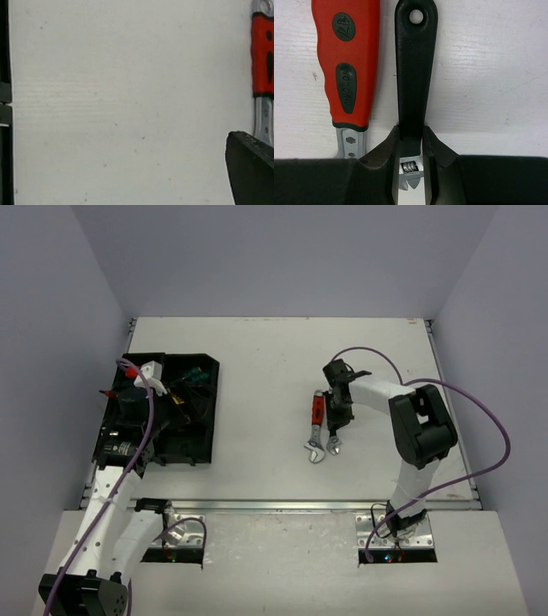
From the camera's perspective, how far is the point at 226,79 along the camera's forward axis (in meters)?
0.472

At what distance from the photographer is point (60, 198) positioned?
1.141ft

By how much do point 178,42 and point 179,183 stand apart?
14.9cm

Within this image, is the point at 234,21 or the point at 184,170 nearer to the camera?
the point at 184,170

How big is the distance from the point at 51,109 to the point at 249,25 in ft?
0.926

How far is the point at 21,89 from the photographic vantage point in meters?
0.340

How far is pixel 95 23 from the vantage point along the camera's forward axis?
387 mm

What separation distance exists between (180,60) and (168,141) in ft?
0.292

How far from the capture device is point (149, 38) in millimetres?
420

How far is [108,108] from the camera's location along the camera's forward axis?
1.260 ft

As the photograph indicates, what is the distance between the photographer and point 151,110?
16.18 inches

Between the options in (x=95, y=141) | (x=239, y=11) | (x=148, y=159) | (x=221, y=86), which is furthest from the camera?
(x=239, y=11)

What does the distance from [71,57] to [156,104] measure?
100mm

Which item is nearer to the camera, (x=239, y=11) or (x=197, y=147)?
(x=197, y=147)

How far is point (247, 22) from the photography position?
504 millimetres

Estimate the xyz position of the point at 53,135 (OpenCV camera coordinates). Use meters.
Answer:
(-0.073, 0.028, 0.351)

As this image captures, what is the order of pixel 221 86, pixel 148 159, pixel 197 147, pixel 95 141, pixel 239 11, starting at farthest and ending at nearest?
pixel 239 11 > pixel 221 86 > pixel 197 147 > pixel 148 159 > pixel 95 141

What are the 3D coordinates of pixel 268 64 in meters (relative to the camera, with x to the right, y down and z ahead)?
(0.157, -0.046, 0.493)

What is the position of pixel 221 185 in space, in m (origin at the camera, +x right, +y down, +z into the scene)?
(0.092, 0.091, 0.448)

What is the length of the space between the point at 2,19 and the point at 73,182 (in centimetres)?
15.1

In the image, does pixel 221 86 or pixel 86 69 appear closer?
pixel 86 69

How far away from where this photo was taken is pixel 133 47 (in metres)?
0.407

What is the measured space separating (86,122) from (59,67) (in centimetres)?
5.6
